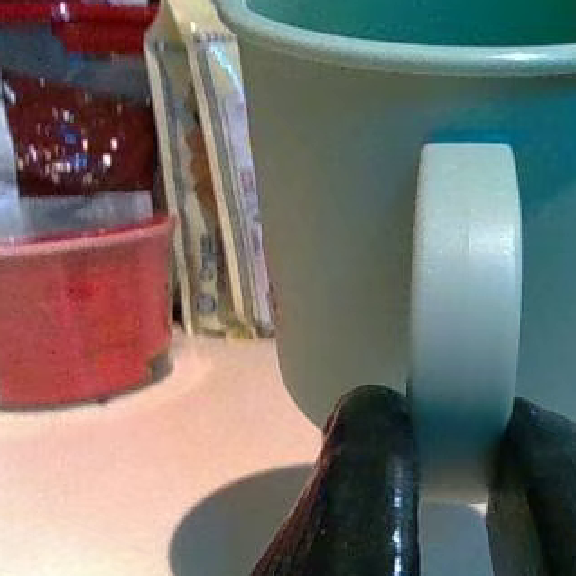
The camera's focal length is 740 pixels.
The picture puts the handle at x=466, y=228 at a depth of 9.0 centimetres.
Measured along its longest side, the handle at x=466, y=228 is about 4.9 centimetres.
distance from the mug at x=466, y=114 to the handle at x=466, y=228 is roughly 2.5 centimetres
For the handle at x=466, y=228, the width is 1.3 centimetres.
